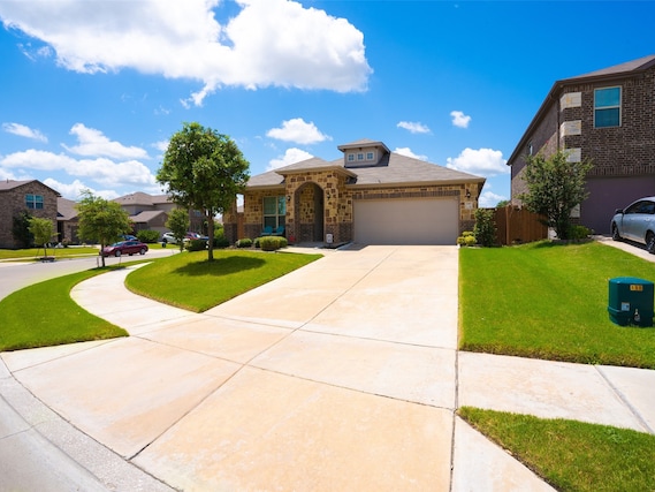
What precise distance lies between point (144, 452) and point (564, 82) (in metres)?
18.9

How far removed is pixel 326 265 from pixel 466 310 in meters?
7.01

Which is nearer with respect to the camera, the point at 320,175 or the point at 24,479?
the point at 24,479

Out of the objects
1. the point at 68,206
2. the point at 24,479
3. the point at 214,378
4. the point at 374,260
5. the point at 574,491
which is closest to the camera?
the point at 574,491

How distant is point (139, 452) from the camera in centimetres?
332

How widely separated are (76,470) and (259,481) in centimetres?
175

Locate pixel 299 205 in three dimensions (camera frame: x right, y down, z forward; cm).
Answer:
(-169, -248, 2164)

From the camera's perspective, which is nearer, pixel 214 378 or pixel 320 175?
pixel 214 378

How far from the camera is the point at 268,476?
287cm

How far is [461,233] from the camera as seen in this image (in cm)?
1852

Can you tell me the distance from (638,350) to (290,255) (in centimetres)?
1226

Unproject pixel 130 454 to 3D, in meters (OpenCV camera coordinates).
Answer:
(-1.84, 1.95, 3.29)

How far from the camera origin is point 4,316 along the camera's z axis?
29.2 feet

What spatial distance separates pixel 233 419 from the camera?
369 centimetres

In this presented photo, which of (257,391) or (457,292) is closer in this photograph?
(257,391)

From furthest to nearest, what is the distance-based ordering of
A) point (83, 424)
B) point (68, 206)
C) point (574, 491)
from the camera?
point (68, 206) > point (83, 424) > point (574, 491)

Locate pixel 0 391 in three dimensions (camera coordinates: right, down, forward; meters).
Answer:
(-4.48, 1.99, 4.82)

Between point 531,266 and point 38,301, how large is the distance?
586 inches

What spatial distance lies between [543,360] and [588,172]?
1368cm

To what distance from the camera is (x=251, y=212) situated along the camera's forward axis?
74.7 feet

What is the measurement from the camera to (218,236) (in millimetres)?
21475

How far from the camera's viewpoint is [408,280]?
33.3 feet

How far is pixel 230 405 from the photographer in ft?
13.1
